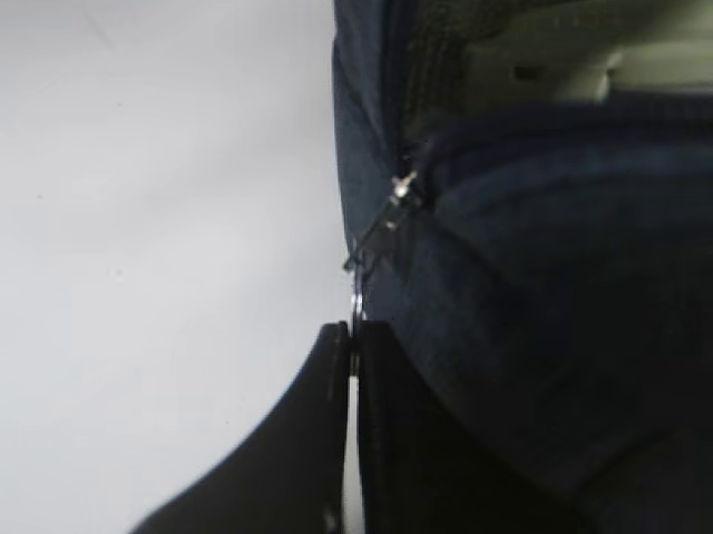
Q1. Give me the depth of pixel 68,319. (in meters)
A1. Its depth is about 0.178 meters.

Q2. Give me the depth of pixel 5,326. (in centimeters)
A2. It's 17.7 centimeters away.

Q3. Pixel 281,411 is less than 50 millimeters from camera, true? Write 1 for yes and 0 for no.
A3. 0

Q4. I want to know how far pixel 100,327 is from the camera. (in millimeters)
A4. I'd say 177 millimeters.

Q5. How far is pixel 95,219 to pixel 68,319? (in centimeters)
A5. The distance is about 4.0 centimeters.

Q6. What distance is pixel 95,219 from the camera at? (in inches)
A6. Roughly 7.9 inches.

